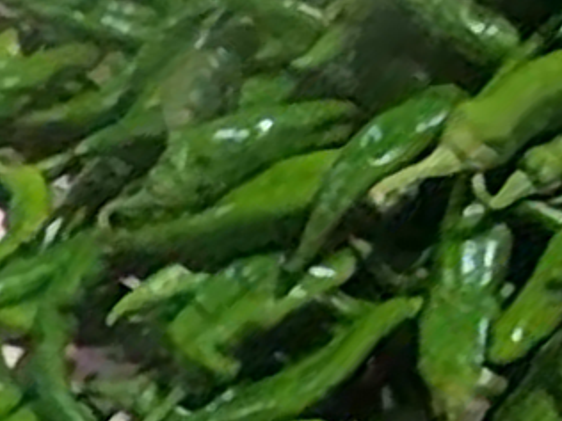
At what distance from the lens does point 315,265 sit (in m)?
0.52

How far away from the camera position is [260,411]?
1.637ft

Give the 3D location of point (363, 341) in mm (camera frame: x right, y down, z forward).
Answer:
(31, 49, 502)

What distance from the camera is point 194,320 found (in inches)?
20.62

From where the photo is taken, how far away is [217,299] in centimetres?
52.9

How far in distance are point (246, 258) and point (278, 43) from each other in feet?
0.33

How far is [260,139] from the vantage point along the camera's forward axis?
53.7 centimetres

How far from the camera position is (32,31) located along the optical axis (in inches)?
31.30

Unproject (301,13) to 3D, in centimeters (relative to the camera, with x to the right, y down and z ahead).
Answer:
(0.8, -8.1, 54.7)

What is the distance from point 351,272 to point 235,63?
0.349 feet

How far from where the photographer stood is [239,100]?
55.4 centimetres

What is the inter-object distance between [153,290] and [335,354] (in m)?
0.08

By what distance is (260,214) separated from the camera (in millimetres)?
524

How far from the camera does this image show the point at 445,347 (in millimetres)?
467

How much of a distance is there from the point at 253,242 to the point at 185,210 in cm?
3.0

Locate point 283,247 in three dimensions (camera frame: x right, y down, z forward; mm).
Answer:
(1, 14, 521)
